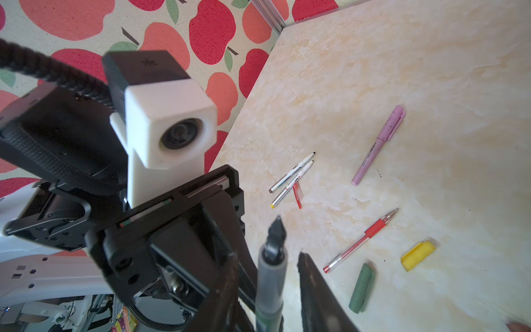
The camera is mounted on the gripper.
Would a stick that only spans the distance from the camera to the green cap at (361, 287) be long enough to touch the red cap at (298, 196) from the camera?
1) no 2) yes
1)
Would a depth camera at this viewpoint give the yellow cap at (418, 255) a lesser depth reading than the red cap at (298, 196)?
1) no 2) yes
2)
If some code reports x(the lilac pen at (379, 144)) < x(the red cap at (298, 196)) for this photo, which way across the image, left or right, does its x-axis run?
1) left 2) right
1)
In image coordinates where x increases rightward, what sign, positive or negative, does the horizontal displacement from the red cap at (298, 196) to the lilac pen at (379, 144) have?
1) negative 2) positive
2)
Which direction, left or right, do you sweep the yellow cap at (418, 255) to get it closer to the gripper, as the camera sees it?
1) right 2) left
2)
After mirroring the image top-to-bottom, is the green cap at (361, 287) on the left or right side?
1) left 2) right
2)
